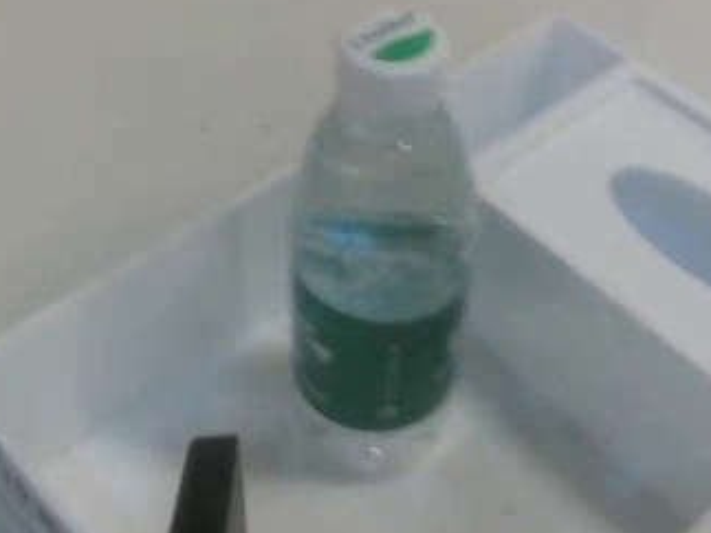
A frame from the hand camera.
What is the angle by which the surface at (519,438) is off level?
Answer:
2 degrees
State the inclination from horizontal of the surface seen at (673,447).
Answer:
89 degrees
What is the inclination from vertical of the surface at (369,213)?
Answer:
21 degrees
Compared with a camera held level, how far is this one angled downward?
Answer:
48 degrees
